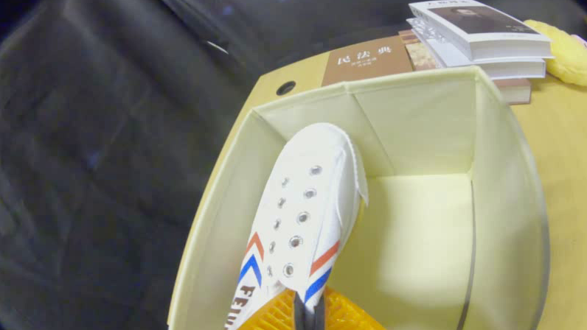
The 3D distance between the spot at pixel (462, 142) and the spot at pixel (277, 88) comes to fifty centimetres.
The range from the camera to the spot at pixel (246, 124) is twenty centimetres.
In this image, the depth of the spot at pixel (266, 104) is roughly twenty-one centimetres.
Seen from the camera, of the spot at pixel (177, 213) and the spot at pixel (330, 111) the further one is the spot at pixel (177, 213).
